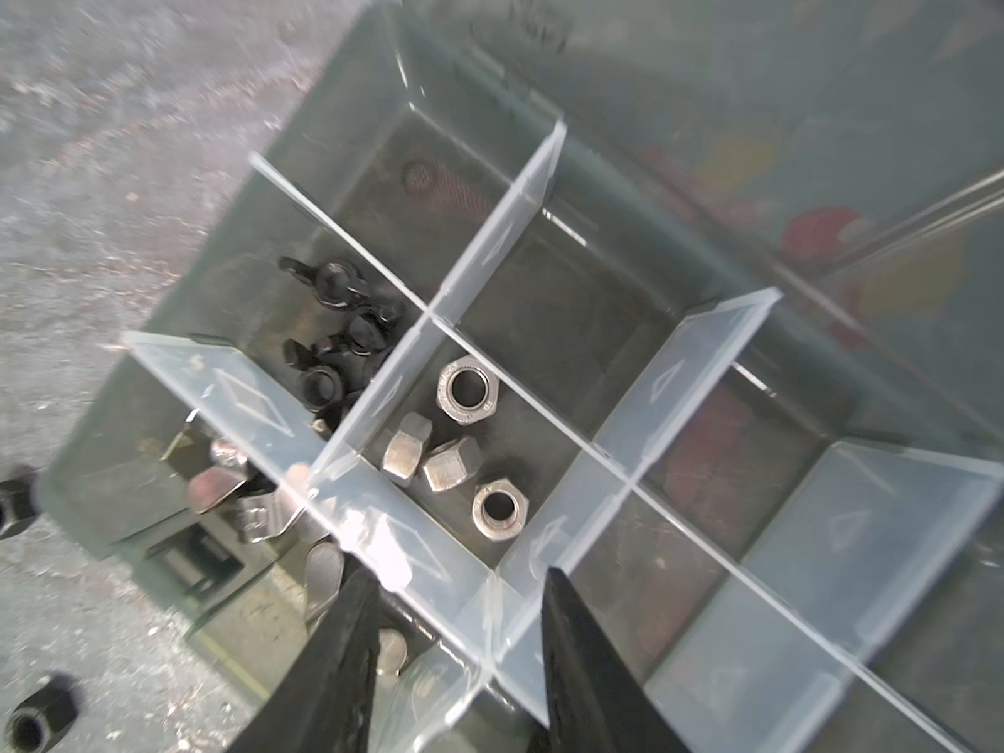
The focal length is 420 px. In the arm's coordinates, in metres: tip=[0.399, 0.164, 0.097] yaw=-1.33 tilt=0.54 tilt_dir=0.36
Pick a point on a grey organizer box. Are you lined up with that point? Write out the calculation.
Grey organizer box: pixel (748, 683)
Where the gripper would land: (476, 515)
Error right in the picture ≈ 0.087 m
Error up in the picture ≈ -0.040 m
Picture right, in the arm's axes = (cos(yaw), sin(yaw)) = (cos(-1.33), sin(-1.33)) = (0.238, -0.971)
Picture up, in the arm's axes = (-sin(yaw), cos(yaw)) = (0.971, 0.238)
Move = error right * picture right + error up * picture up = 0.087 * (0.238, -0.971) + (-0.040) * (0.971, 0.238) = (-0.018, -0.094) m
New position = tip + move = (0.399, 0.164) + (-0.018, -0.094) = (0.381, 0.070) m
Length of the move = sqrt((-0.018)^2 + (-0.094)^2) = 0.096 m
Lined up (within 0.02 m)? 0.096 >= 0.02, so no
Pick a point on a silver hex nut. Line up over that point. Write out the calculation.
Silver hex nut: pixel (452, 466)
Where the gripper would land: (476, 515)
Error right in the picture ≈ -0.008 m
Error up in the picture ≈ 0.021 m
Picture right, in the arm's axes = (cos(yaw), sin(yaw)) = (cos(-1.33), sin(-1.33)) = (0.238, -0.971)
Picture up, in the arm's axes = (-sin(yaw), cos(yaw)) = (0.971, 0.238)
Move = error right * picture right + error up * picture up = -0.008 * (0.238, -0.971) + 0.021 * (0.971, 0.238) = (0.018, 0.013) m
New position = tip + move = (0.399, 0.164) + (0.018, 0.013) = (0.417, 0.177) m
Length of the move = sqrt(0.018^2 + 0.013^2) = 0.022 m
Lined up before moving (within 0.02 m)? 0.022 >= 0.02, so no
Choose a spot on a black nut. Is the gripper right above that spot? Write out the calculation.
Black nut: pixel (4, 513)
Where the gripper would land: (476, 515)
Error right in the picture ≈ -0.215 m
Error up in the picture ≈ -0.007 m
Picture right, in the arm's axes = (cos(yaw), sin(yaw)) = (cos(-1.33), sin(-1.33)) = (0.238, -0.971)
Picture up, in the arm's axes = (-sin(yaw), cos(yaw)) = (0.971, 0.238)
Move = error right * picture right + error up * picture up = -0.215 * (0.238, -0.971) + (-0.007) * (0.971, 0.238) = (-0.058, 0.207) m
New position = tip + move = (0.399, 0.164) + (-0.058, 0.207) = (0.341, 0.371) m
Length of the move = sqrt((-0.058)^2 + 0.207^2) = 0.215 m
Lined up (within 0.02 m)? 0.215 >= 0.02, so no
